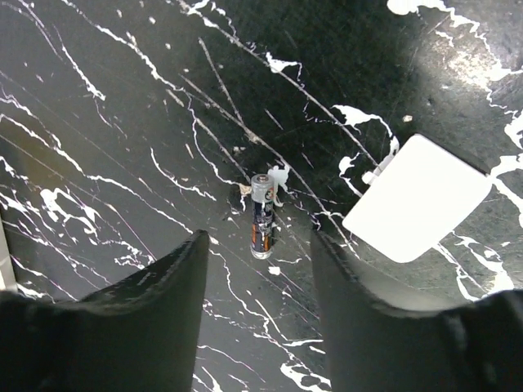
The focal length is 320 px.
**Question:** What is the forward (approach-axis) distance from the jaw tips to the purplish battery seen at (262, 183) in cm? Answer in JSON.
**Answer:** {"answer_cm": 1.3}

**Question:** Which way, and how far, should the hand shift sideways to be centered on the purplish battery in cm? Answer in JSON. Count right as positive.
**Answer:** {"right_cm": 0.1}

